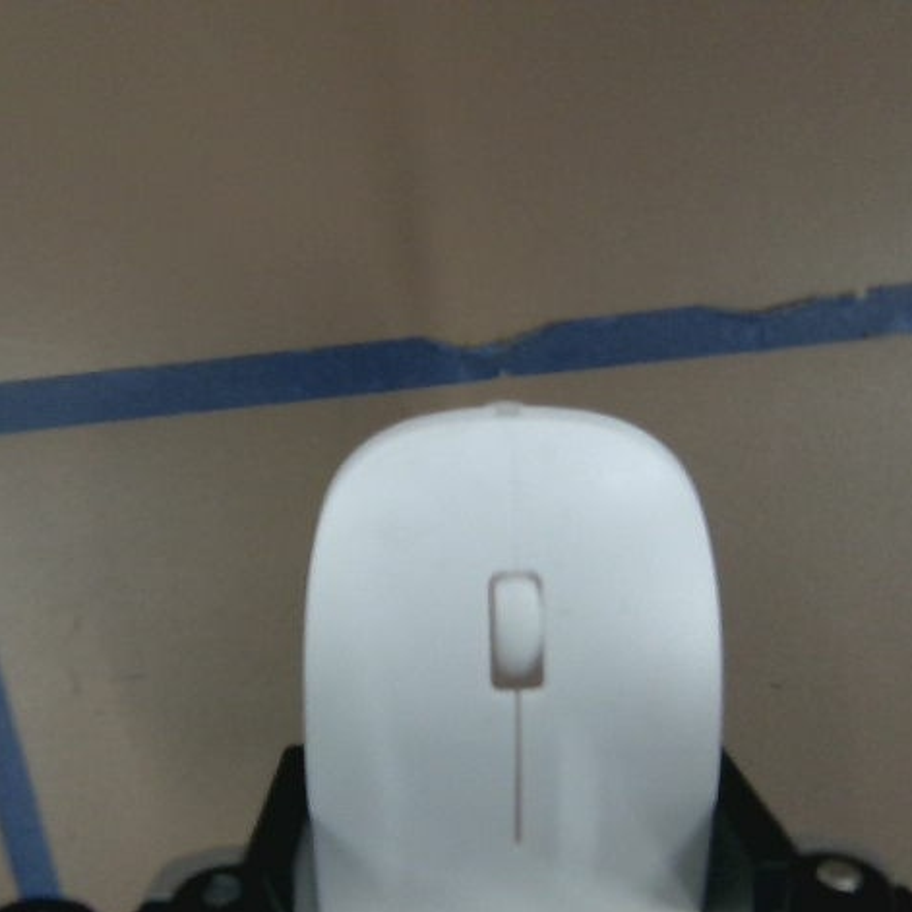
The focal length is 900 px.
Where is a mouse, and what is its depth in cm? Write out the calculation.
Location: (514, 634)
Opposite edges: (304, 666), (721, 666)
Apparent span = 721 - 304 = 417 px
Real span ≈ 6.1 cm
Distance = focal length * real span / apparent span = 900 * 6.1 / 417 = 13.2 cm
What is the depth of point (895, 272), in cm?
17.2
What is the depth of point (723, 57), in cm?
16.0
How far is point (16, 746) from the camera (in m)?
0.196
